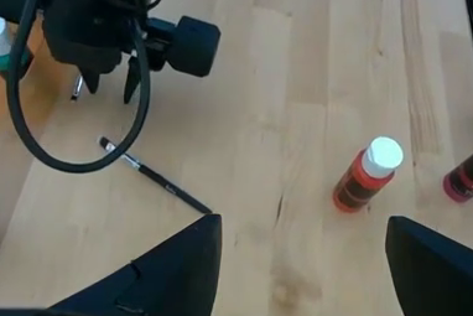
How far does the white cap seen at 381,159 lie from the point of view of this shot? approx. 30.6 cm
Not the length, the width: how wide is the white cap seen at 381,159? approx. 3.2 cm
